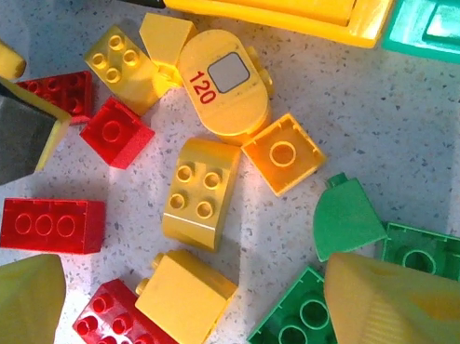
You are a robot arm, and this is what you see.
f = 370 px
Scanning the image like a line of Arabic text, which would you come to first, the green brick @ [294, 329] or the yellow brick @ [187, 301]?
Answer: the green brick
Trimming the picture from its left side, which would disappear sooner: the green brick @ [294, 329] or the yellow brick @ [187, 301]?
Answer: the yellow brick
